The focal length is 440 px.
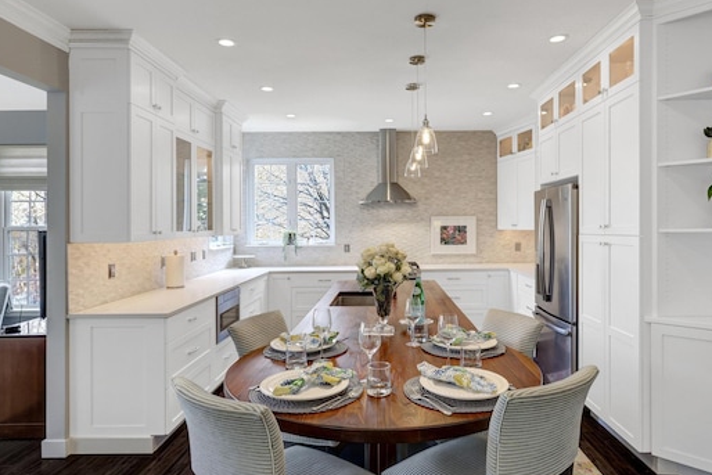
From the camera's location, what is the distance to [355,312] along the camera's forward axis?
298 centimetres

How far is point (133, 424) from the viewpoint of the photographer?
2.91 m

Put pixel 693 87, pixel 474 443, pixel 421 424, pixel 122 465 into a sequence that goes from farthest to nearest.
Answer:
pixel 122 465 > pixel 693 87 > pixel 474 443 > pixel 421 424

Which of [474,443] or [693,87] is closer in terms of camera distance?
[474,443]

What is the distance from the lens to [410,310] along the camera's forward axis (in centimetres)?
243

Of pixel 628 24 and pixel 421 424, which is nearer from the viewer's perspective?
pixel 421 424

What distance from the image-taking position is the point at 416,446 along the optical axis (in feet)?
7.94

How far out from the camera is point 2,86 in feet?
13.8

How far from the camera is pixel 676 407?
92.2 inches

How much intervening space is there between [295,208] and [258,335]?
11.6 feet

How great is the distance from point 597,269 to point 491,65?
67.9 inches

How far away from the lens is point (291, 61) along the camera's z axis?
3.31 m

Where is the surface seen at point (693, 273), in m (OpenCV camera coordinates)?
(1.96, 0.21, 2.40)

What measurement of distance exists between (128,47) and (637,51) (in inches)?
124

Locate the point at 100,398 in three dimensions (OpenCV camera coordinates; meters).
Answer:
(-1.62, 1.02, 2.91)

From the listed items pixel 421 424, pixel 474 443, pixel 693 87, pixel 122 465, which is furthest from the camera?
pixel 122 465

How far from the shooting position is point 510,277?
5.14 metres

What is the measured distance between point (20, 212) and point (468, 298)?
17.2 ft

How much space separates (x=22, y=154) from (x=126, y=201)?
8.57 feet

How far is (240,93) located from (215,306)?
1970 mm

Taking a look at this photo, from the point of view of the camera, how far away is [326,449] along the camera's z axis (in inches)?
87.9

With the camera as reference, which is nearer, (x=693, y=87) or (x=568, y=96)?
(x=693, y=87)

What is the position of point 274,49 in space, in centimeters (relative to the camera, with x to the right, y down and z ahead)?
(-56, -132, 308)
